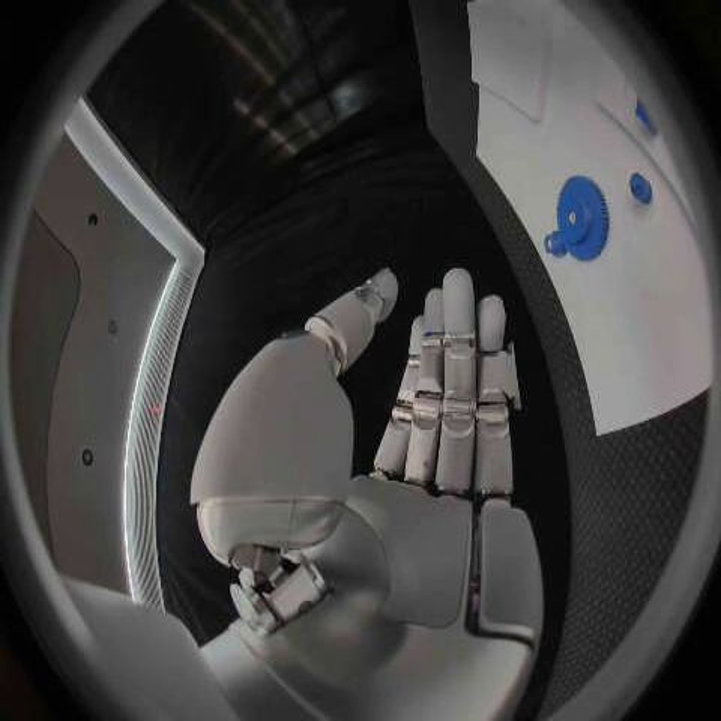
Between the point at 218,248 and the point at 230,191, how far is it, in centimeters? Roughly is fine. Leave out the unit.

46

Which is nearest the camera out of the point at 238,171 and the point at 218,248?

point at 238,171

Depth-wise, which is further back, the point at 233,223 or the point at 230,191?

point at 233,223

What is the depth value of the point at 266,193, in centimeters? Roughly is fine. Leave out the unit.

117

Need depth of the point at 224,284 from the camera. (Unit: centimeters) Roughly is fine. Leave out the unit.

113

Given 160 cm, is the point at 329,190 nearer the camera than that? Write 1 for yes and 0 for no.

1

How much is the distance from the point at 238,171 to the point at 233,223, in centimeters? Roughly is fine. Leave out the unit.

40

